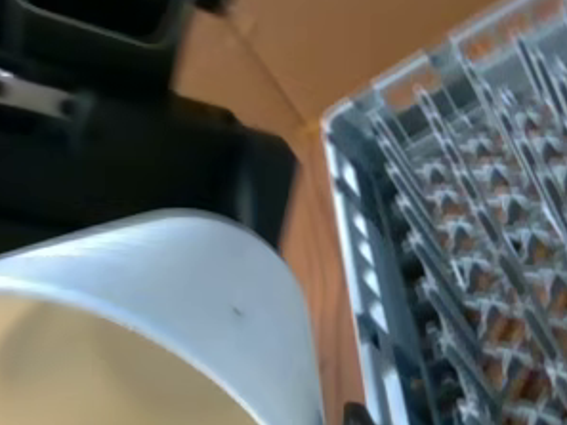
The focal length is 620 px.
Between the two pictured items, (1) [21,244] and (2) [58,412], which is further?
(1) [21,244]

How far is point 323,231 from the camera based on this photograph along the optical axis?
2.387ft

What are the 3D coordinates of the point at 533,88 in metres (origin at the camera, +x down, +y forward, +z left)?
(-0.129, 0.634, -0.260)

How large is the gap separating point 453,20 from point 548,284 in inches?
18.99

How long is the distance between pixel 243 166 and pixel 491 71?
540 mm

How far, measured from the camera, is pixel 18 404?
11.5 cm

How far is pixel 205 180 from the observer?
0.201m

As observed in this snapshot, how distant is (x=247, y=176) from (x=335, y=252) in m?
0.497

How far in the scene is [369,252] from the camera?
53.1cm

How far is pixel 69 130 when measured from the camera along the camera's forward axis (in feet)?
0.608

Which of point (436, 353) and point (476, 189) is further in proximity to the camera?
point (476, 189)

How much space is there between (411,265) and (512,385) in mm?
158

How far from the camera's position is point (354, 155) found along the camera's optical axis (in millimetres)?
674

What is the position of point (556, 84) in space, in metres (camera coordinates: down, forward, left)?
(-0.128, 0.610, -0.273)

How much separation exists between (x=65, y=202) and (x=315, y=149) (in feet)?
2.312

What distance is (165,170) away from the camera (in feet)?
0.645

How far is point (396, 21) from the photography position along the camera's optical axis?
32.56 inches

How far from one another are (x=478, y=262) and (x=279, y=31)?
46.6 centimetres

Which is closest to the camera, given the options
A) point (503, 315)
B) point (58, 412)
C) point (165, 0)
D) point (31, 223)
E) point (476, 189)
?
point (58, 412)

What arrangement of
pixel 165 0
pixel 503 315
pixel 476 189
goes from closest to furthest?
pixel 165 0, pixel 503 315, pixel 476 189

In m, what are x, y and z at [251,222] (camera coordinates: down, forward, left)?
(0.003, 0.187, 0.009)

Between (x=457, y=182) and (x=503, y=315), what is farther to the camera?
(x=457, y=182)

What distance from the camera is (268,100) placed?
2.950 feet
